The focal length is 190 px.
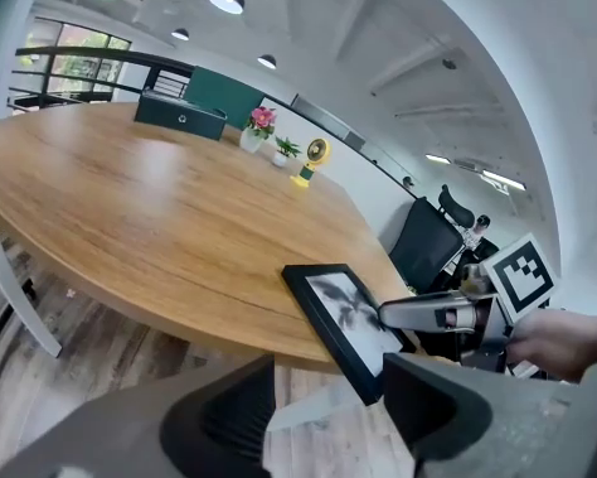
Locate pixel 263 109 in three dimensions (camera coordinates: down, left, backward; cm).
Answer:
(-39.4, 11.3, -53.2)

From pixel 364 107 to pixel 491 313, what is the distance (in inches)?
255.07

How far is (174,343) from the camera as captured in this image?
0.702m

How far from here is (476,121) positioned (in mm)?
2583

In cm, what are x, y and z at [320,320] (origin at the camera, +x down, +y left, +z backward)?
(7.5, -1.9, -16.2)

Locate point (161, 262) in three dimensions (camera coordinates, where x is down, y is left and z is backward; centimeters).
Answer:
(1.7, 11.6, -14.6)

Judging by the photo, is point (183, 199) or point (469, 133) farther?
point (469, 133)

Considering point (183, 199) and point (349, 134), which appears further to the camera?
point (349, 134)

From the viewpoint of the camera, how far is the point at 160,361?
1.993 ft

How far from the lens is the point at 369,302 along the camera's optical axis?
0.731 feet

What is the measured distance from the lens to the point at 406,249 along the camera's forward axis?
1.076 m

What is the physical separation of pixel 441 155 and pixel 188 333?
6.877 metres

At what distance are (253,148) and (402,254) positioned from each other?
1012 mm

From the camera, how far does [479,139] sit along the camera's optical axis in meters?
2.889

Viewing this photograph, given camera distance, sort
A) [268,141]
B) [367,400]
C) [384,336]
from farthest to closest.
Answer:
[268,141] > [384,336] > [367,400]

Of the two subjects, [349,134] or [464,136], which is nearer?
[464,136]

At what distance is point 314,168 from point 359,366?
0.539m

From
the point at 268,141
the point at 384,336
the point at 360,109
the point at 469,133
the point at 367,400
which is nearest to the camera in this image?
the point at 367,400

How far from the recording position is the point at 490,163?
3.057 m

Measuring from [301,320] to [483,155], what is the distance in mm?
5680

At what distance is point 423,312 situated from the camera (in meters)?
0.159

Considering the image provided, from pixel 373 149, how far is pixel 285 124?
5542 mm

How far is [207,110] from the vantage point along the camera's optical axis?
506mm
